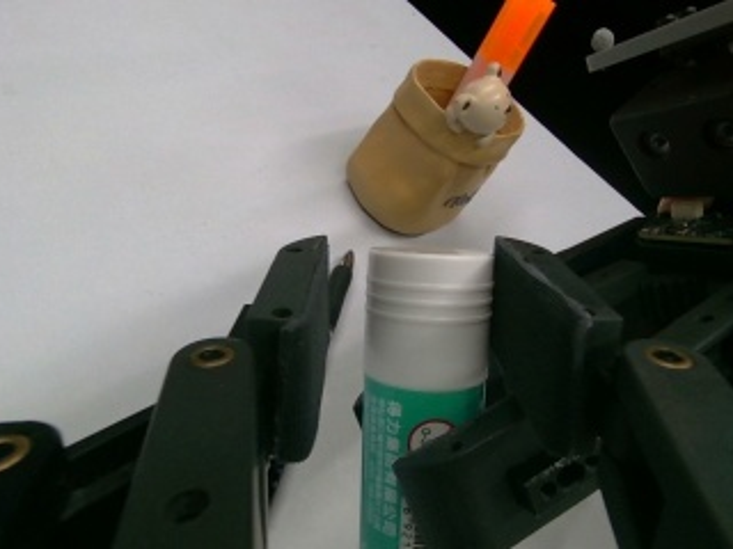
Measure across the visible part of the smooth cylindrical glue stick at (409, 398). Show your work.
True size ~ 2.1 cm
Edges: (364, 396), (481, 402)
Size in pixels = sqrt((481 - 364)**2 + (402 - 396)**2) = 117 px
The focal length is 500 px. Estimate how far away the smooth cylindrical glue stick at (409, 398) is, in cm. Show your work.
Distance from the camera = focal length * true size / size in pixels = 500 * 2.1 / 117 = 9.0 cm
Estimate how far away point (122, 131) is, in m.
0.251
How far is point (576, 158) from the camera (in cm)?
47.2
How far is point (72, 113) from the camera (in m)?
0.244
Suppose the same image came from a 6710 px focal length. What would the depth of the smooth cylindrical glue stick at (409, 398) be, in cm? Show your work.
Distance from the camera = focal length * true size / size in pixels = 6710 * 2.1 / 117 = 120.4 cm
